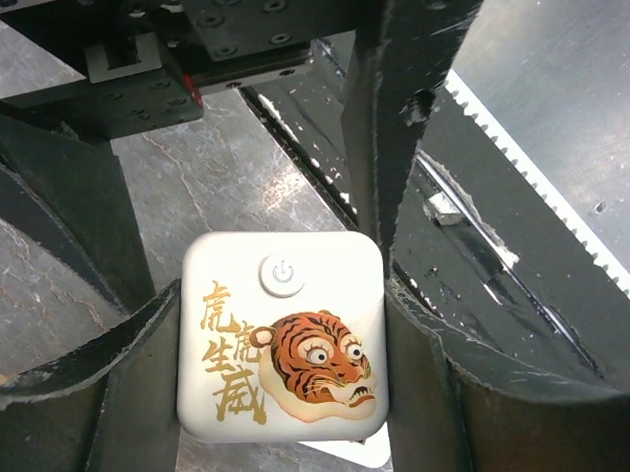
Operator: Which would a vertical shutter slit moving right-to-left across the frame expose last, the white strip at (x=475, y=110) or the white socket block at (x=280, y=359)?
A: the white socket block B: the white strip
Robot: A: the white socket block
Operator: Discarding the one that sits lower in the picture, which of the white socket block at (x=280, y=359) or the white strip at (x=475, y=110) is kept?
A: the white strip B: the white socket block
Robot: A: the white strip
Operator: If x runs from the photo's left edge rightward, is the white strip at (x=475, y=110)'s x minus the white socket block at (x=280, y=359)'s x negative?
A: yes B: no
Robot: B: no
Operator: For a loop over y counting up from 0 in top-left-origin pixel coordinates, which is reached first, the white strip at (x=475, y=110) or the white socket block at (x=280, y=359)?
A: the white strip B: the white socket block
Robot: A: the white strip
